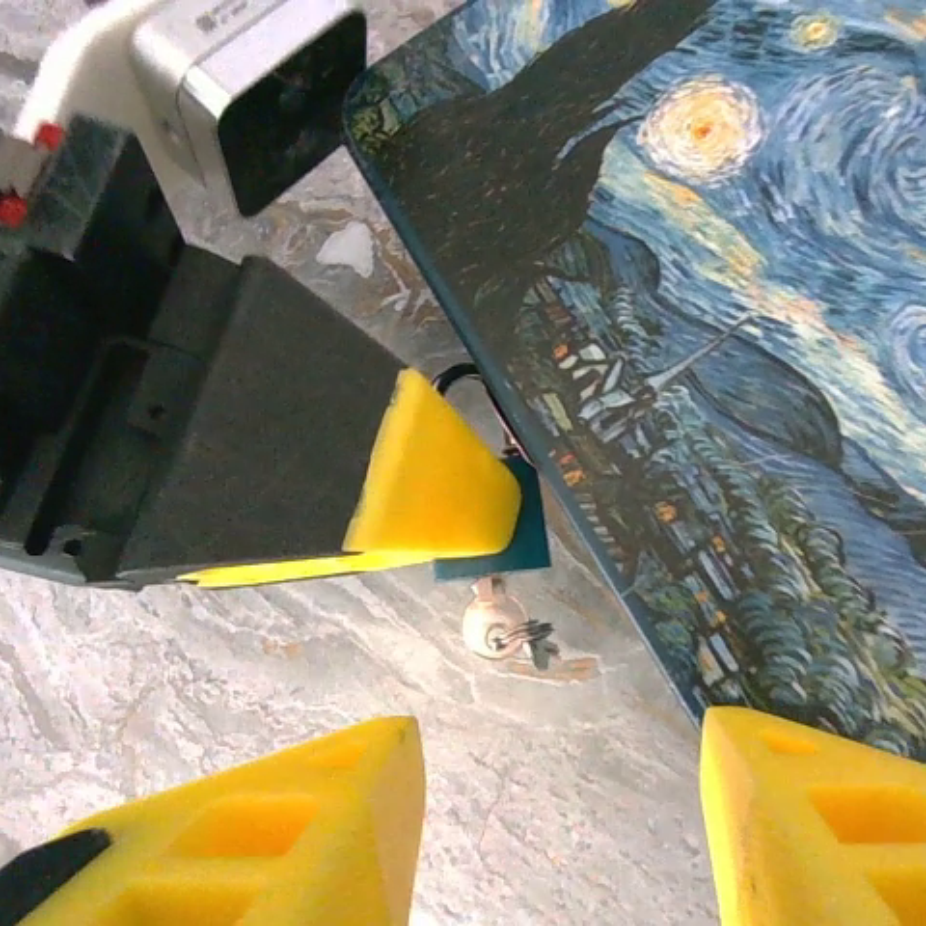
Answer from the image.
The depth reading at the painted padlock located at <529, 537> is 0.160 meters.
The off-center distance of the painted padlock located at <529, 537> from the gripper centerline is 0.007 meters to the left.
